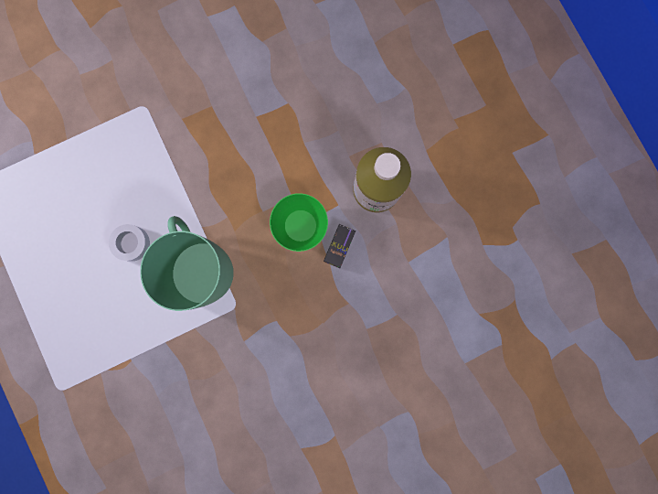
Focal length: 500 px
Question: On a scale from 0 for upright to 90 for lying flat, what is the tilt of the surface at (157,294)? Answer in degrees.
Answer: 1 deg

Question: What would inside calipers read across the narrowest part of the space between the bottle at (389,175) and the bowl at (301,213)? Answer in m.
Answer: 0.049 meters

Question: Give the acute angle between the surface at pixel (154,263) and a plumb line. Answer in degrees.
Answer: 1 deg

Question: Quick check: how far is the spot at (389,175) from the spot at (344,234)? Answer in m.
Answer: 0.148 meters

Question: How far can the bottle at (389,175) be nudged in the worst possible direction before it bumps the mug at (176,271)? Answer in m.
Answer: 0.198 meters

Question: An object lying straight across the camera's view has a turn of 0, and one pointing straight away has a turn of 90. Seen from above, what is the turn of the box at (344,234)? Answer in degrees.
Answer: 67 deg

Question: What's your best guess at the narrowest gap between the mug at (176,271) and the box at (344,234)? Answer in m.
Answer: 0.129 meters

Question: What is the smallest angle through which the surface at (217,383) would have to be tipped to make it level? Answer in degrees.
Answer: 0 deg

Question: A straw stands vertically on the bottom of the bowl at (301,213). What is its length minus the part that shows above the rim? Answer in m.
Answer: 0.039 meters

